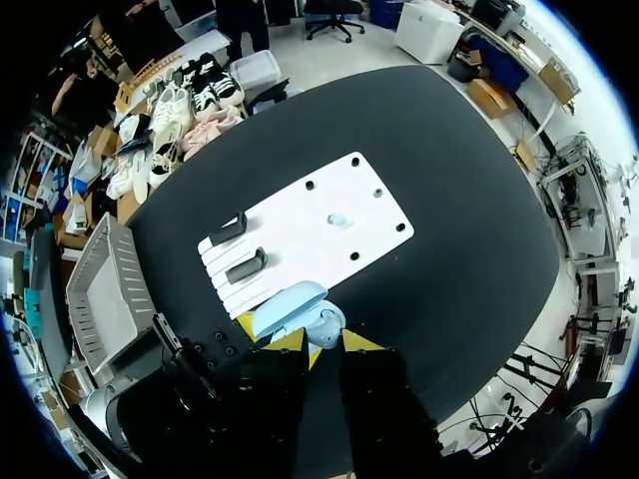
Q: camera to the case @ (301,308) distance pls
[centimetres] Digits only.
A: 10.6
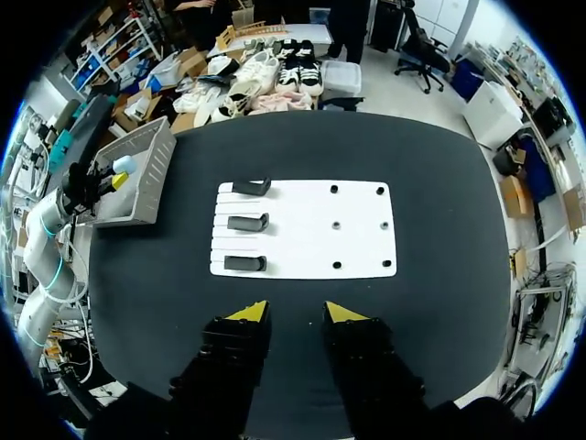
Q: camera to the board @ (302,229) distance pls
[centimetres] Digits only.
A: 29.7
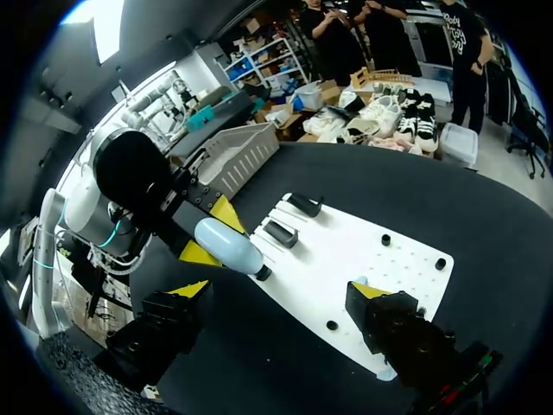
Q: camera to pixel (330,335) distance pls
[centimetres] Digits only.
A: 16.9
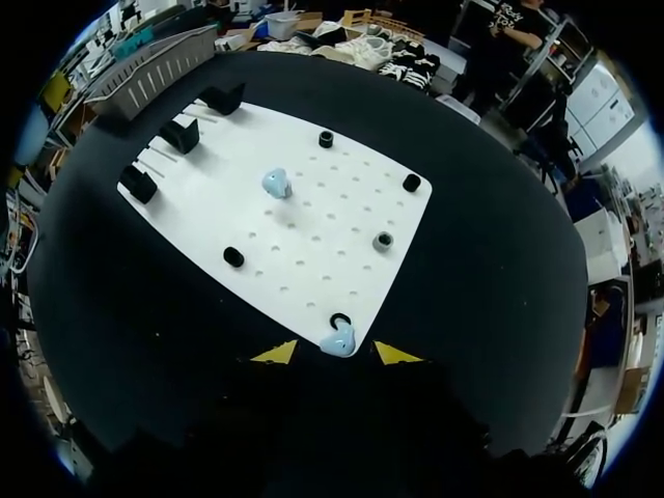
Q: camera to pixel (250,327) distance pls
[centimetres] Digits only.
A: 13.6
